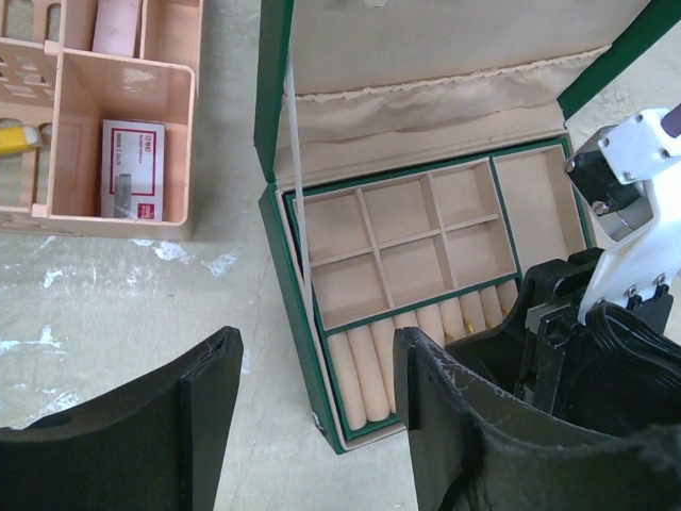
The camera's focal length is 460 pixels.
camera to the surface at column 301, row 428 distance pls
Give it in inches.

12.9 inches

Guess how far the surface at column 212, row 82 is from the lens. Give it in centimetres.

32.7 centimetres

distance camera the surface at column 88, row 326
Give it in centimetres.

29.7 centimetres

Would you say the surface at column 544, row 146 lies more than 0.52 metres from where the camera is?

no

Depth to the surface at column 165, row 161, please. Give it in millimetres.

303 millimetres

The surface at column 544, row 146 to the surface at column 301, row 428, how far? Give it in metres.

0.271 metres

